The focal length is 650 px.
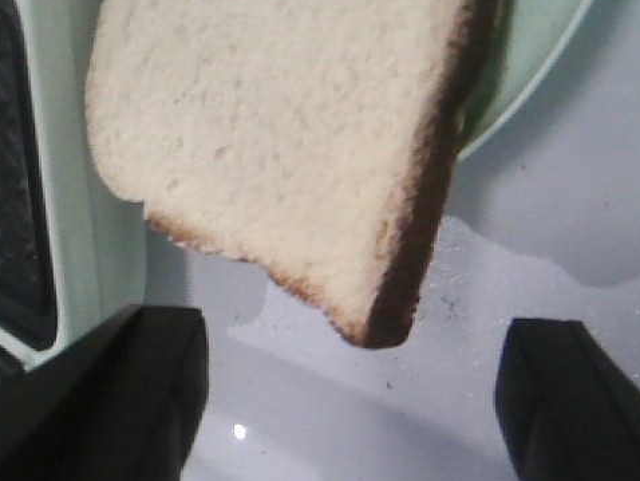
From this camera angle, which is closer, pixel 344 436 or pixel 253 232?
pixel 253 232

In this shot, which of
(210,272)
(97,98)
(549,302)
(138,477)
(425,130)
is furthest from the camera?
(210,272)

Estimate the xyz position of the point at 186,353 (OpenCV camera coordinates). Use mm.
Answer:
(-20, 17, 101)

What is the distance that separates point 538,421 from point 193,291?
22.0 centimetres

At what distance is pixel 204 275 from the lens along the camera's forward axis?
286mm

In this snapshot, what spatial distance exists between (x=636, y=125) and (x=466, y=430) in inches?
4.07

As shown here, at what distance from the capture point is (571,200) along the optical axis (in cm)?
16.3

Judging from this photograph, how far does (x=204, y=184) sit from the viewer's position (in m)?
0.191

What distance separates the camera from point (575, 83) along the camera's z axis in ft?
0.514

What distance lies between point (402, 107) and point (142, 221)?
0.149m

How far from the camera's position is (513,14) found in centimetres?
15.9

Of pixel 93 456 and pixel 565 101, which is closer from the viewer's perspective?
pixel 93 456

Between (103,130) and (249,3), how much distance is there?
0.228 ft

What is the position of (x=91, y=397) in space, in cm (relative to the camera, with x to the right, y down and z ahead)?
(-3.0, 2.0, 8.9)

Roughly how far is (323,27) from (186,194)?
0.211 feet

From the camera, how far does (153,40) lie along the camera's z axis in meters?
0.208

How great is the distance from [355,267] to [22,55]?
0.149m

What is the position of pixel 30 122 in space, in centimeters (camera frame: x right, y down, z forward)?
(-9.8, -4.0, 22.9)

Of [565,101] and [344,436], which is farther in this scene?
[344,436]

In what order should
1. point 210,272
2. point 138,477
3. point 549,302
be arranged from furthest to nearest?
point 210,272 > point 549,302 > point 138,477

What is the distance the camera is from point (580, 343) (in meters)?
0.103

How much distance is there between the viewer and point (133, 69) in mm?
213

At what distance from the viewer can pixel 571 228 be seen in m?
0.164
